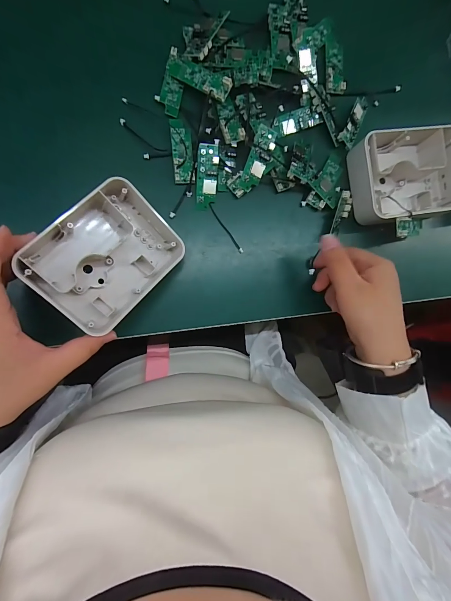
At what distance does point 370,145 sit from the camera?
328 millimetres

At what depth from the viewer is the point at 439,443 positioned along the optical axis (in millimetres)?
297

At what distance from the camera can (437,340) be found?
1238mm

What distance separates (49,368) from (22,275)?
0.265ft

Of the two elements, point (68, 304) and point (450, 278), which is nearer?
point (68, 304)

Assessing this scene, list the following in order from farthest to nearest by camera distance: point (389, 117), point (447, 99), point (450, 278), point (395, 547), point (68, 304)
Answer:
point (389, 117), point (447, 99), point (450, 278), point (68, 304), point (395, 547)

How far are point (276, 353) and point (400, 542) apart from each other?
1.018 feet

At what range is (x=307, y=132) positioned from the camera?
35.4cm

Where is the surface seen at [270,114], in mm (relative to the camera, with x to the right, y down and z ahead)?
(52, -215, 338)

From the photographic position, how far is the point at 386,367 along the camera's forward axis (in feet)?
0.941

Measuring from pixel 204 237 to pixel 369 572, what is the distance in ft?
1.005

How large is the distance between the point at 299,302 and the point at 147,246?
18.8 cm

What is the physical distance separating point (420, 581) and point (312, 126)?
418 millimetres

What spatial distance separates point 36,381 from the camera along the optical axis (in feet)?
0.803

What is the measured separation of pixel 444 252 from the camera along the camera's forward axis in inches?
15.44

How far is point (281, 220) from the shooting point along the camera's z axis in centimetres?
35.8

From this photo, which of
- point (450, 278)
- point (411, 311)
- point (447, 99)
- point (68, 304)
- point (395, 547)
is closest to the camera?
point (395, 547)

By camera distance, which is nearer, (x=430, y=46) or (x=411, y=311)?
(x=430, y=46)

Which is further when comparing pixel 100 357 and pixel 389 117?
pixel 389 117

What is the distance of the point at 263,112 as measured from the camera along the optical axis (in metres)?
0.333

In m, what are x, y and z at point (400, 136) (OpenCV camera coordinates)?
(0.203, -0.190, 0.340)

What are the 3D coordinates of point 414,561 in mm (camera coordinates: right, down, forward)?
(119, 165, 185)

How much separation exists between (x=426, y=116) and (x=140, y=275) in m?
0.567
